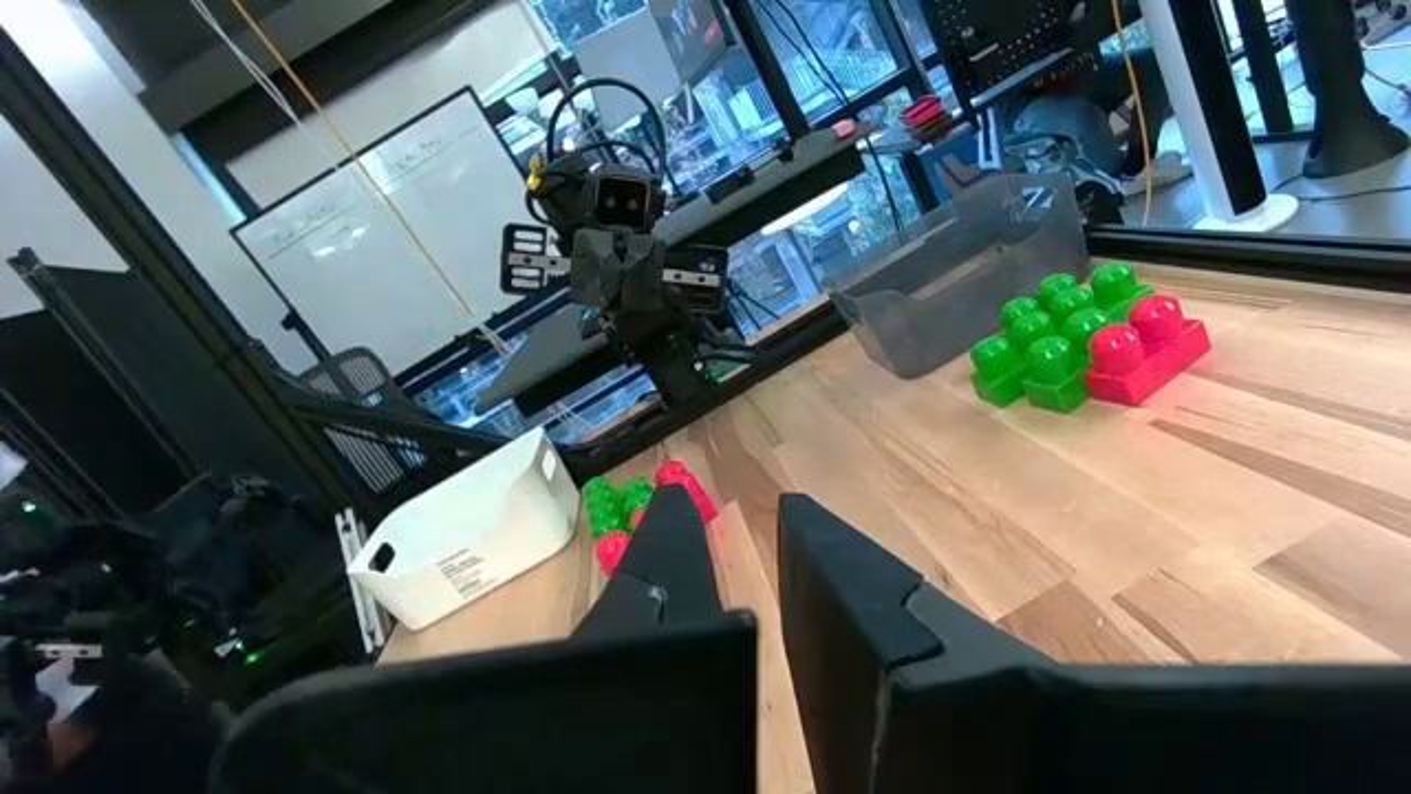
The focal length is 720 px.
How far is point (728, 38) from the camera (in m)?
1.097
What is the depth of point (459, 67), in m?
3.322
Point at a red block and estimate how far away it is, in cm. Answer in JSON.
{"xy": [1143, 351], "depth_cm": 40.2}
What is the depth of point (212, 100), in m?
3.162
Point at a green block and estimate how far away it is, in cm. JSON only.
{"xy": [1054, 389], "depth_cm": 42.7}
